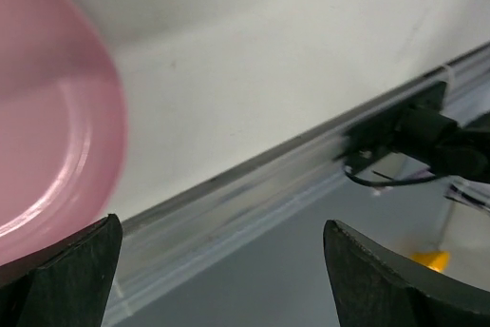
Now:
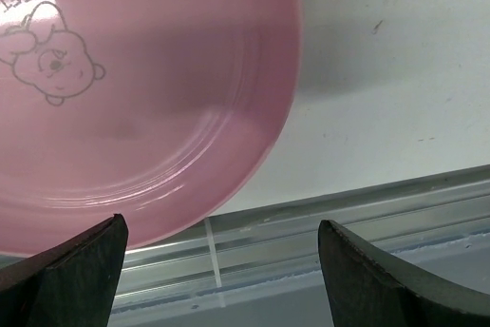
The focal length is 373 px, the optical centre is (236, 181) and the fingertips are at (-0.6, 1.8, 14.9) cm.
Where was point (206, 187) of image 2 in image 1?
[85, 206]
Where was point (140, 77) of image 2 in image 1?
[7, 134]
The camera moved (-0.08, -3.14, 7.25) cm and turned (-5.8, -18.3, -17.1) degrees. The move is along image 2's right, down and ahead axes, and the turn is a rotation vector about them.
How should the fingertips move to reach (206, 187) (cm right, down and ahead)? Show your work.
Match in image 1: (85, 206)
Lens distortion: small
Corrected for the turn = (85, 206) rotated by (5.8, 18.3, 17.1) degrees = (215, 143)
Disparity in y = 143 - 187 = -44 px
Pixels from centre = 143 - 181 = -38 px
Depth = (focal length * move down - pixels from centre * move ahead) / disparity = (373 * (-3.14) - (-38) * 7.25) / (-44) = (-1171.22 - (-275.5)) / (-44) = -895.72 / (-44) = 20.4 cm
Right of the camera = (x - centre x) * depth / focal length = (206 - 236) * 20.4 / 373 = -1.6 cm
Down from the camera = (y - centre y) * depth / focal length = (187 - 181) * 20.4 / 373 = 0.3 cm
From the fingertips = (right, down, depth) - fingertips = (-1.6, 0.3, 20.4) - (-0.6, 1.8, 14.9) = (-1.0, -1.5, 5.5) cm
If I closed now, would that point be between the fingertips? no
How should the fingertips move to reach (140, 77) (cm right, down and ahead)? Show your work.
Match in image 1: (7, 134)
Lens distortion: small
Corrected for the turn = (7, 134) rotated by (5.8, 18.3, 17.1) degrees = (169, 60)
Disparity in x = 169 - 140 = 29 px
Pixels from centre = 169 - 236 = -67 px
Depth = (focal length * move right - pixels from centre * move ahead) / disparity = (373 * (-0.08) - (-67) * 7.25) / 29 = (-29.84 - (-485.75)) / 29 = 455.91 / 29 = 15.7 cm
Right of the camera = (x - centre x) * depth / focal length = (140 - 236) * 15.7 / 373 = -4.0 cm
Down from the camera = (y - centre y) * depth / focal length = (77 - 181) * 15.7 / 373 = -4.4 cm
From the fingertips = (right, down, depth) - fingertips = (-4.0, -4.4, 15.7) - (-0.6, 1.8, 14.9) = (-3.4, -6.2, 0.8) cm
If I closed now, would that point be between the fingertips? no
